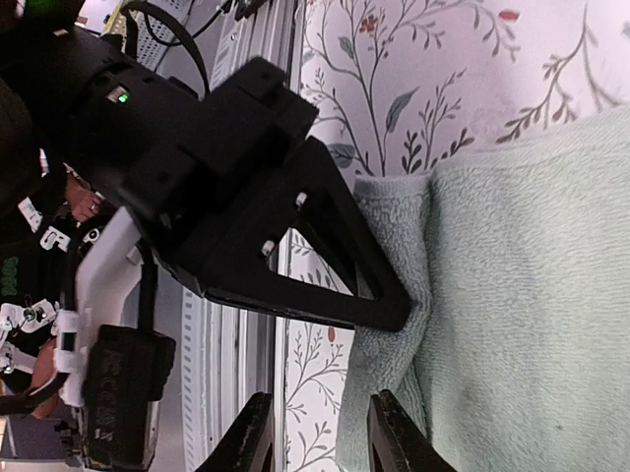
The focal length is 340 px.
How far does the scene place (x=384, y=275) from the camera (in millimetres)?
128

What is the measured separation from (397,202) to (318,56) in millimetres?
155

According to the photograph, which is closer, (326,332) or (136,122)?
(136,122)

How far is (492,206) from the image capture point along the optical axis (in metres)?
0.109

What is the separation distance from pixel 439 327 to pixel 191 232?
3.98 inches

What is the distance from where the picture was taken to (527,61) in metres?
0.114

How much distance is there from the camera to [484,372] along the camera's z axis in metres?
0.110

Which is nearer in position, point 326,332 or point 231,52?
point 326,332

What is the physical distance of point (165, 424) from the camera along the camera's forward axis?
34.9cm

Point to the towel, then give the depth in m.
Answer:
(522, 285), 0.103 m

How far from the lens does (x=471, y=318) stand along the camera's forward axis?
0.380 ft

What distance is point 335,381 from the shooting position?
0.559 feet

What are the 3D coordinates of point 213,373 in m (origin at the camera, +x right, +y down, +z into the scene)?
(-0.091, 0.122, 0.268)

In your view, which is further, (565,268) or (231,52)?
(231,52)

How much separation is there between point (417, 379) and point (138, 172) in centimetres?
13.3

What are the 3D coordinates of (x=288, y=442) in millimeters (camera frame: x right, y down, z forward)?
(-18, 136, 190)

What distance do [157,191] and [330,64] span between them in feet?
0.588

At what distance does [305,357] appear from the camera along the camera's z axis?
19.0 cm
